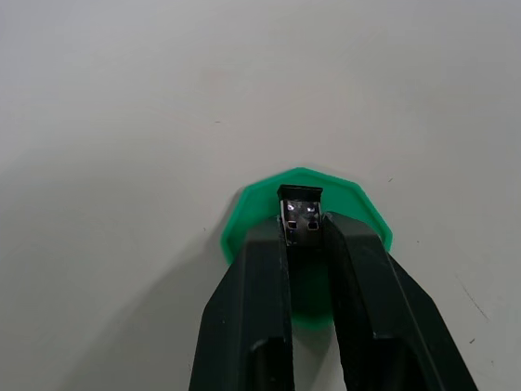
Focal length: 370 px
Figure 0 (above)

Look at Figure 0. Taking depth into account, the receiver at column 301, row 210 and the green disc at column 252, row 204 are 0.019 meters apart.
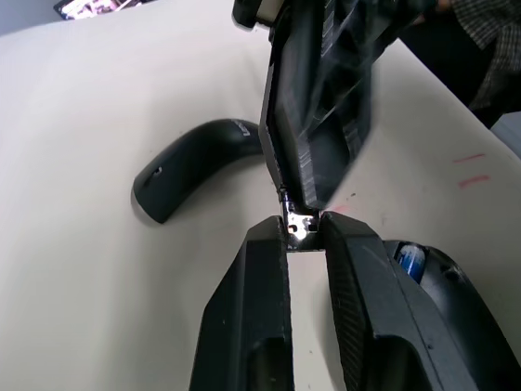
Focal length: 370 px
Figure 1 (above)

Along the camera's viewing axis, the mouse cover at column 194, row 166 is 0.264 meters out.
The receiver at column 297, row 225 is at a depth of 0.097 meters.
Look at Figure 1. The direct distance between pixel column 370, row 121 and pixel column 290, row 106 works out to 0.024 meters.
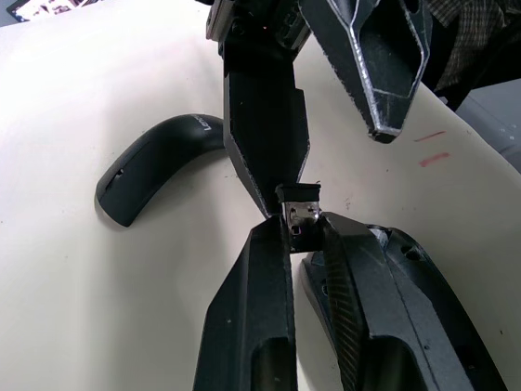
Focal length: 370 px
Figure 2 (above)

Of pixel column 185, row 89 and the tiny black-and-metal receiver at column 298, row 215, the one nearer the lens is the tiny black-and-metal receiver at column 298, row 215.
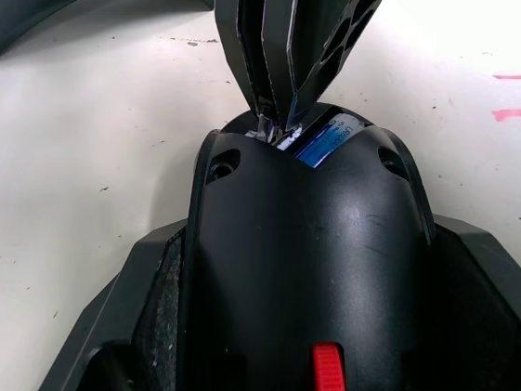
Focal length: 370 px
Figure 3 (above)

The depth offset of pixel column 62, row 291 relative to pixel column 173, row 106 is -0.035 meters.
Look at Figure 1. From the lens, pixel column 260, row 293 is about 0.068 meters away.
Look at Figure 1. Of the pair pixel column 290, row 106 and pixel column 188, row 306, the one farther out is pixel column 188, row 306.
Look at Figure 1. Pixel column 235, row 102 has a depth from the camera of 0.341 meters.
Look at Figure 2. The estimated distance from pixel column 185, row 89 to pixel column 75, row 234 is 0.166 meters.
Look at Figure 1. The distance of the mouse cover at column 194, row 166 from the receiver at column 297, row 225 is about 0.179 meters.
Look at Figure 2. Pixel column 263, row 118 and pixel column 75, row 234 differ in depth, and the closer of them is pixel column 263, row 118.
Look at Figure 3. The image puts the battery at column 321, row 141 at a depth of 0.096 meters.
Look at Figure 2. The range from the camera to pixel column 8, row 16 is 0.836 meters.
